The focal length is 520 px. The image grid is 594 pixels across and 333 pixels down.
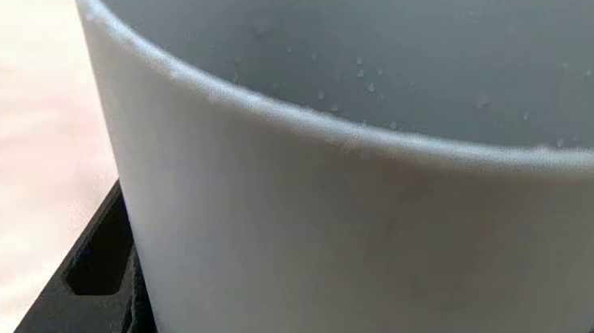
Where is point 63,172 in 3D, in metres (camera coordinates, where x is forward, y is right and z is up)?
(0.358, -0.163, -0.004)

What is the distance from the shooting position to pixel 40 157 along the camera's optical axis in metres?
0.365

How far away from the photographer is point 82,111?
0.410 meters

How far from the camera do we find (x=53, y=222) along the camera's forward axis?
32.4 cm

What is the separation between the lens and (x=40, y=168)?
1.175ft

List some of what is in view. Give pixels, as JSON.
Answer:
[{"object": "cup", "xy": [402, 169]}]

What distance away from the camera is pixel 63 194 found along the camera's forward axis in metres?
0.343

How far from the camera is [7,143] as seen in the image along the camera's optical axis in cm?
37.1

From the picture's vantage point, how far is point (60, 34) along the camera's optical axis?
0.489 meters

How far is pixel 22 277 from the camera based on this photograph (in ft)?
0.955

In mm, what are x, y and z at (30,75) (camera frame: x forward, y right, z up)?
(435, -228, 79)
